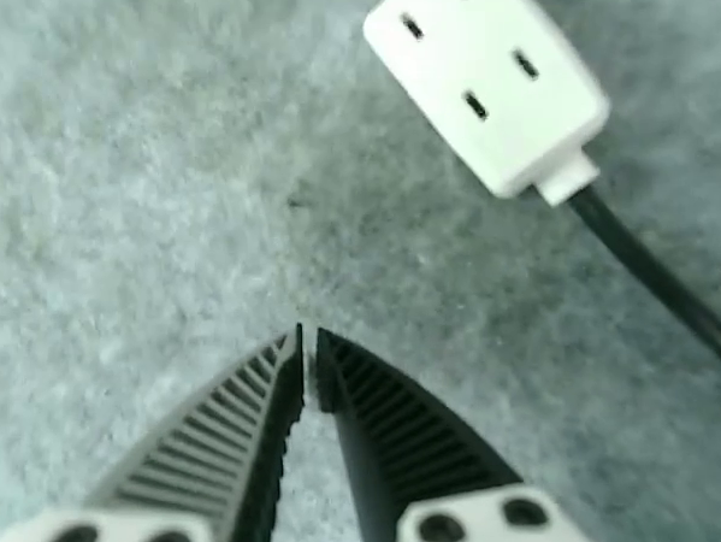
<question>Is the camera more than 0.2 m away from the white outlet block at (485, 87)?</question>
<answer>No</answer>
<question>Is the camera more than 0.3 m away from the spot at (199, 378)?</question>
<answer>No</answer>
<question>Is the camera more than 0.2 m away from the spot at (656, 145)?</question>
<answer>No</answer>
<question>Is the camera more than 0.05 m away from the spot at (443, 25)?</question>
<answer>Yes</answer>
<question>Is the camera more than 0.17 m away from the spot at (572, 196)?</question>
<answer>No</answer>
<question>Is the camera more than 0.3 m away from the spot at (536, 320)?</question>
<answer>No</answer>
